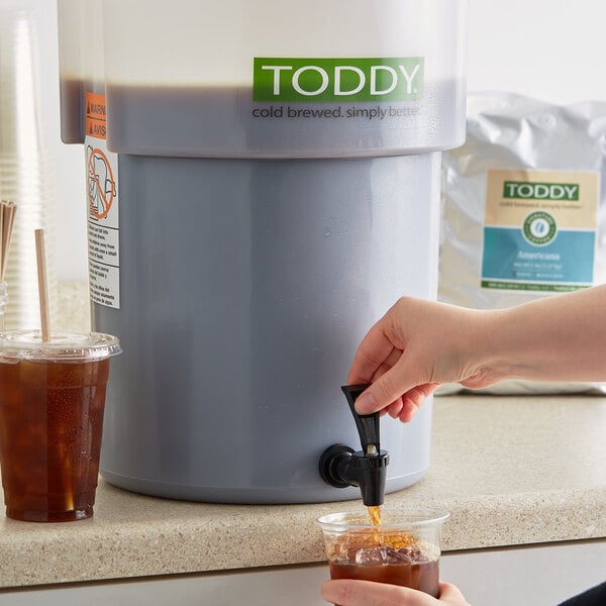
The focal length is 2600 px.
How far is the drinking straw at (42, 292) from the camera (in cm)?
190.8
